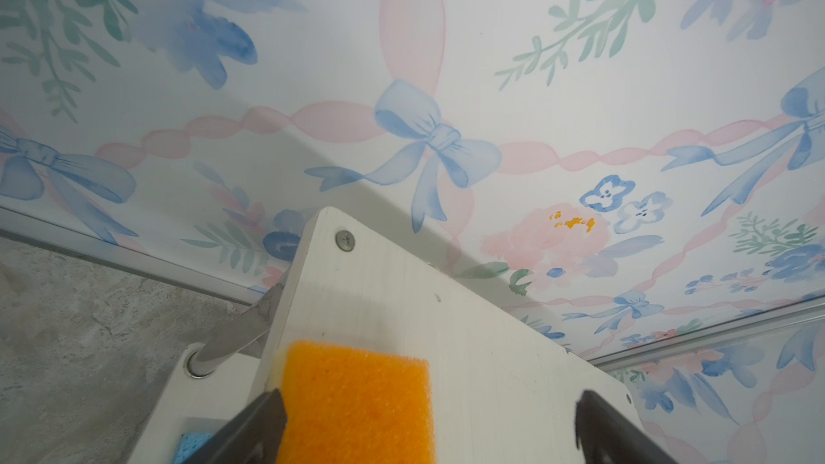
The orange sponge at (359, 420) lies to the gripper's left.
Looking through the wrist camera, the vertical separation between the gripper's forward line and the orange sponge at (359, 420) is 1.1 inches down.
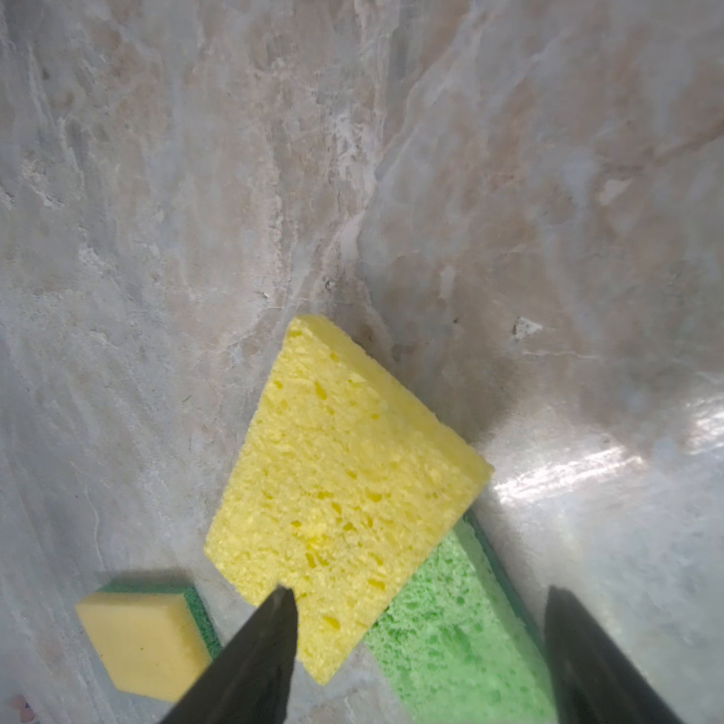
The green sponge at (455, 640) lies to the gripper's right.
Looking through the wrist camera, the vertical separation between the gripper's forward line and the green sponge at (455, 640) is 2.7 inches down.
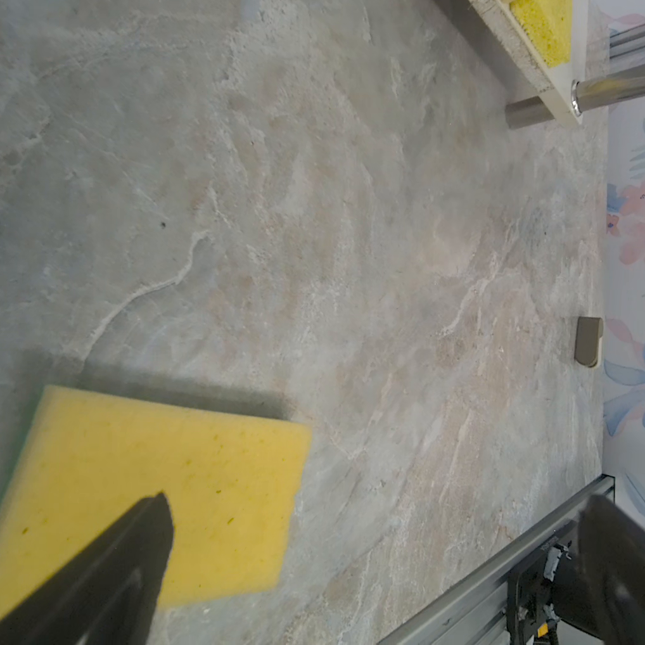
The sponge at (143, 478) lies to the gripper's left.
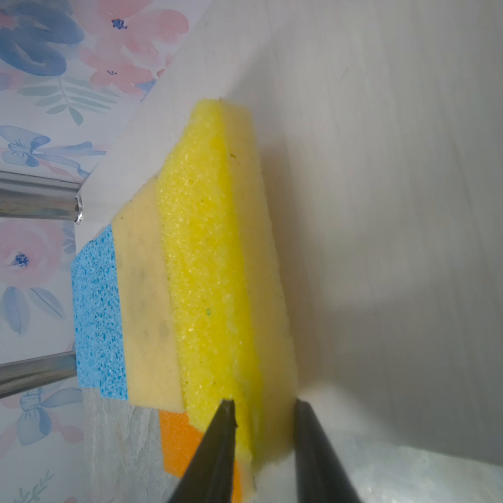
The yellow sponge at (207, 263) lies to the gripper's left.
